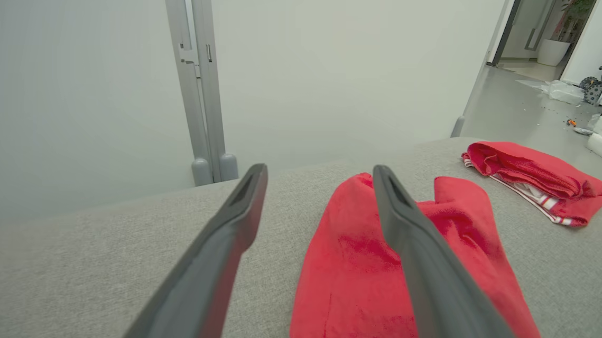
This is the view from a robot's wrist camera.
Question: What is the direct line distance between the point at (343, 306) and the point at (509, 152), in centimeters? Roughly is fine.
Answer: 39 centimeters.

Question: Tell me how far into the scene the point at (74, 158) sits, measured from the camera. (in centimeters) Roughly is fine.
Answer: 53 centimeters.

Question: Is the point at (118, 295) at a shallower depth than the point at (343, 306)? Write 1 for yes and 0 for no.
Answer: 0

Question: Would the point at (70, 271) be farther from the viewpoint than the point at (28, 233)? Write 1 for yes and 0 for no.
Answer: 0

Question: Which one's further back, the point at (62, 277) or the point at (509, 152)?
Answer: The point at (509, 152).

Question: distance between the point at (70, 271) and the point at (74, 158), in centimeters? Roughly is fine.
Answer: 41 centimeters.

